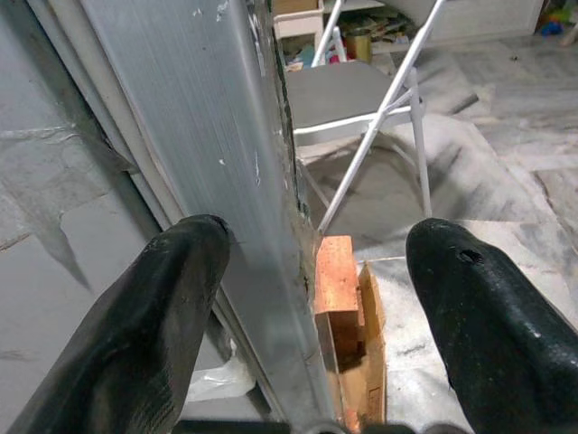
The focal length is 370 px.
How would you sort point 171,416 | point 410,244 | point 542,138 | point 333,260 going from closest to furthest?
1. point 171,416
2. point 410,244
3. point 333,260
4. point 542,138

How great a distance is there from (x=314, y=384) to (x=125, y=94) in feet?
0.512

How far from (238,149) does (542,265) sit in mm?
1004

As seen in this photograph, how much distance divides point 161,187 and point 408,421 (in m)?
0.787

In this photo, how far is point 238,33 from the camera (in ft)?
0.256

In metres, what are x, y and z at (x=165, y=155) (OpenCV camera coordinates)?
(-0.031, -0.015, 0.091)

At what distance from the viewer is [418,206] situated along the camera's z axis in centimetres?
101.6

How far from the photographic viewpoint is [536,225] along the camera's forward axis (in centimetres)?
93.6

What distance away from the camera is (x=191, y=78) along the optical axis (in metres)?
0.079

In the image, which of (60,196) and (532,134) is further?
(532,134)

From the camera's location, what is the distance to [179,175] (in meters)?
0.093

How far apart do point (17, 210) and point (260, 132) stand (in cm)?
6.8

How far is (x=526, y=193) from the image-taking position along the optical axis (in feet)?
3.283

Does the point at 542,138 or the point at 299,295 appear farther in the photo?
the point at 542,138

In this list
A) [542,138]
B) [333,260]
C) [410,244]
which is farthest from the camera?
[542,138]

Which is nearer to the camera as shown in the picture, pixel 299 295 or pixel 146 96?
pixel 146 96

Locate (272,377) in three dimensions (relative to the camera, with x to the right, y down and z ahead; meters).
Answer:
(-0.009, 0.073, 0.167)

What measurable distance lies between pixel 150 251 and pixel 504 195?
43.82 inches

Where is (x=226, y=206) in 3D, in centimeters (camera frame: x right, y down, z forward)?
(-1.7, -0.3, 9.9)

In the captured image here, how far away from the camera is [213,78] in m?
0.080

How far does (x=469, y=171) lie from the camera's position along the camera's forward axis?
1080mm

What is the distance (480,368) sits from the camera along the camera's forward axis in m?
0.067

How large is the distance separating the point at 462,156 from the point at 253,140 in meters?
1.173
